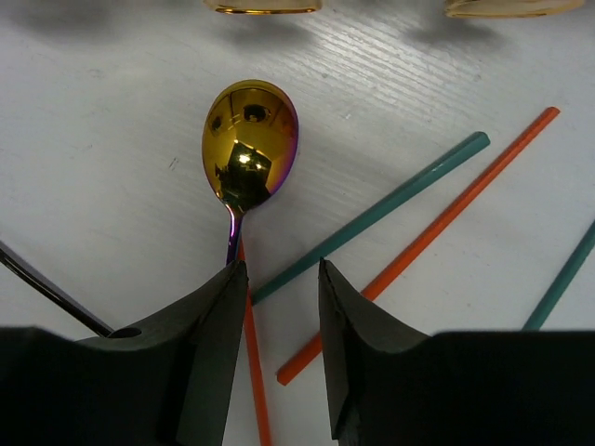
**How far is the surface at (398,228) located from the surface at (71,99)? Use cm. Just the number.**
15.9

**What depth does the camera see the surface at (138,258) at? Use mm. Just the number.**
183

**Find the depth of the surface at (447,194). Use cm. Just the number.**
17.0

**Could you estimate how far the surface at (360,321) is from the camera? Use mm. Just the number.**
85

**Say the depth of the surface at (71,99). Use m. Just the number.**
0.158

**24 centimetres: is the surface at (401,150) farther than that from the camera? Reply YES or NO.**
NO.

